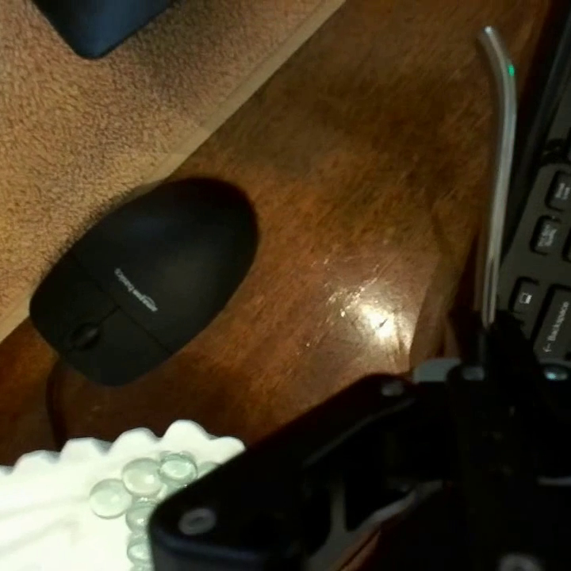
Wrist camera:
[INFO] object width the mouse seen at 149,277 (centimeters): 6.1
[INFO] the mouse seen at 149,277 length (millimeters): 105
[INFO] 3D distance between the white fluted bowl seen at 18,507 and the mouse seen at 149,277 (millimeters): 126
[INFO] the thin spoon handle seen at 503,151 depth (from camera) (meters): 0.161
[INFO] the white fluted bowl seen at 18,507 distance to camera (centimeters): 26.2
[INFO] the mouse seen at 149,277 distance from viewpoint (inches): 9.4
